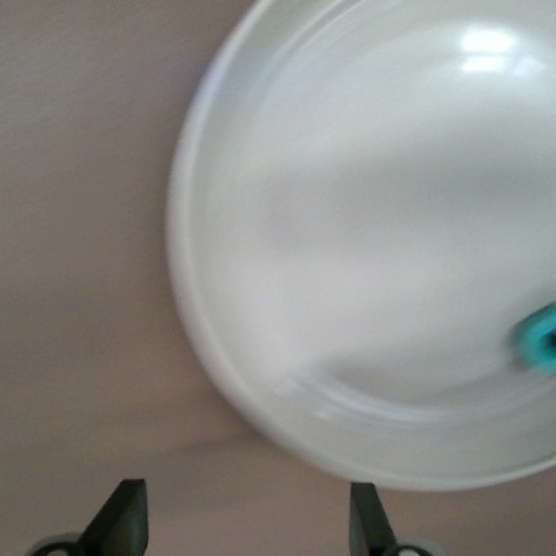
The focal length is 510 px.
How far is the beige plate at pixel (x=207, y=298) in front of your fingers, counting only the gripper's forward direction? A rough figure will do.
3cm
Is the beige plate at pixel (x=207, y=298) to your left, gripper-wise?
yes
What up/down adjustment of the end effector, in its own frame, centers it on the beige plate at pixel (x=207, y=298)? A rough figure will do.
up 6cm
